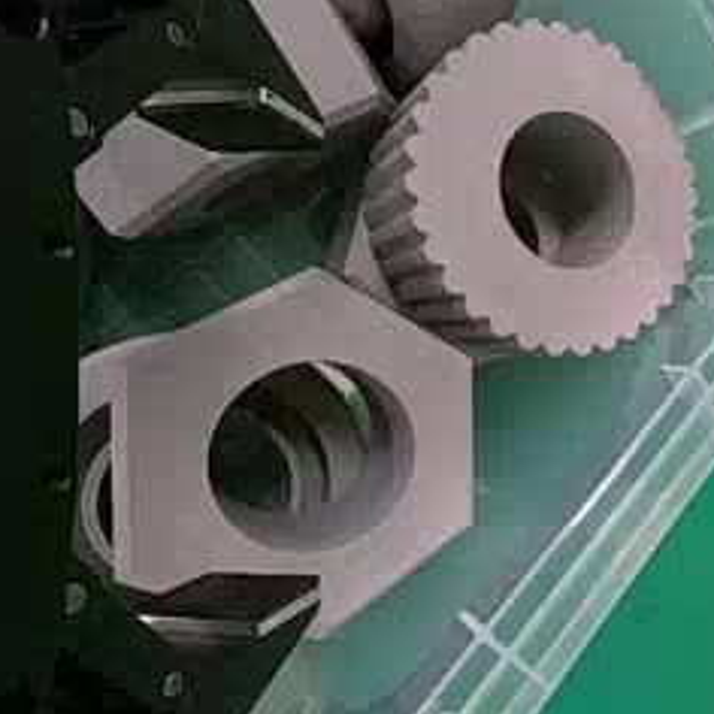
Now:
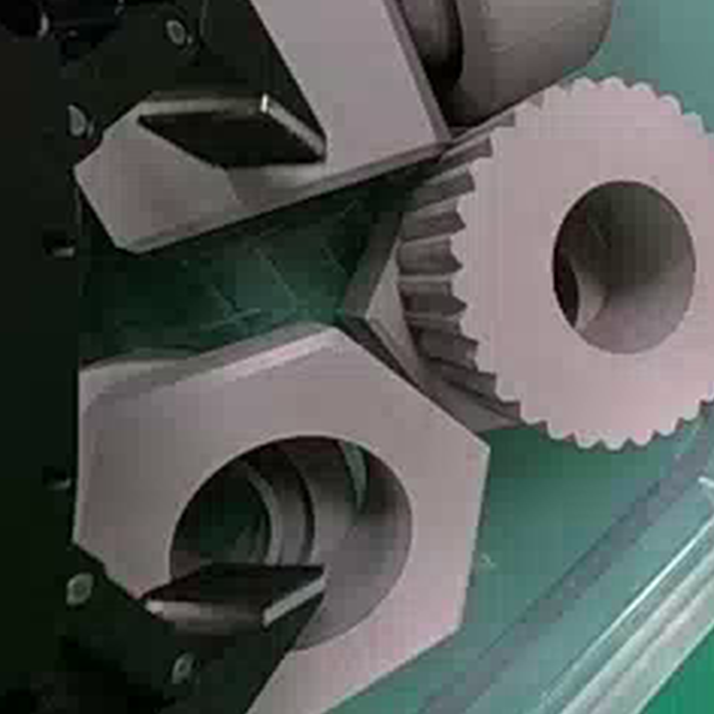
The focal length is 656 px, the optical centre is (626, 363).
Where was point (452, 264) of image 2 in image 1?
[409, 201]
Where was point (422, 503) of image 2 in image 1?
[416, 415]
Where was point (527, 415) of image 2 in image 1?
[498, 330]
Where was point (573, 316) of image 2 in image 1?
[534, 246]
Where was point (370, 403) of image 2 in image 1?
[356, 330]
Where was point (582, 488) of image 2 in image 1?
[563, 400]
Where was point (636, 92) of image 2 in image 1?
[553, 31]
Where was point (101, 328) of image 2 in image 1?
[109, 323]
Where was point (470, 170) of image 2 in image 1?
[413, 116]
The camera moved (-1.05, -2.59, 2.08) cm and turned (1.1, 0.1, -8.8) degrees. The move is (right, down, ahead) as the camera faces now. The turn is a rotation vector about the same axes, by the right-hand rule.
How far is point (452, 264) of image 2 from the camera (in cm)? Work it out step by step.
Match in image 1: (409, 201)
Lens distortion: small
Corrected for the turn = (409, 201) rotated by (-1.1, -0.1, 8.8) degrees = (435, 183)
Parallax in y = 183 - 264 = -81 px
Pixels from centre = 183 - 363 = -180 px
Depth = (focal length * move down - pixels from centre * move ahead) / parallax = (656 * (-2.59) - (-180) * 2.08) / (-81) = (-1699.04 - (-374.4)) / (-81) = -1324.64 / (-81) = 16.4 cm
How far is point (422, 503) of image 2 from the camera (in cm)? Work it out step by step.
Match in image 1: (416, 415)
Lens distortion: small
Corrected for the turn = (416, 415) rotated by (-1.1, -0.1, 8.8) degrees = (408, 395)
Parallax in y = 395 - 503 = -108 px
Pixels from centre = 395 - 363 = 32 px
Depth = (focal length * move down - pixels from centre * move ahead) / parallax = (656 * (-2.59) - 32 * 2.08) / (-108) = (-1699.04 - 66.56) / (-108) = -1765.6 / (-108) = 16.3 cm
